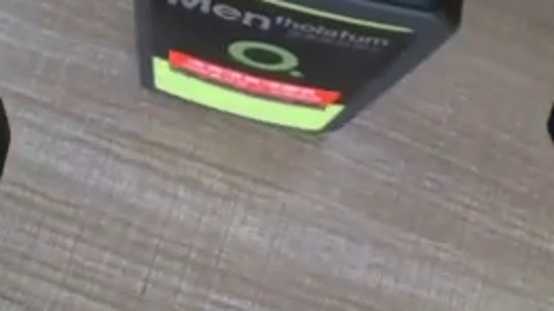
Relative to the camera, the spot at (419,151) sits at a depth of 21.8 centimeters.
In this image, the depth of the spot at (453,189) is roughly 21.8 centimeters.
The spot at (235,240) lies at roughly 20.3 centimeters from the camera.
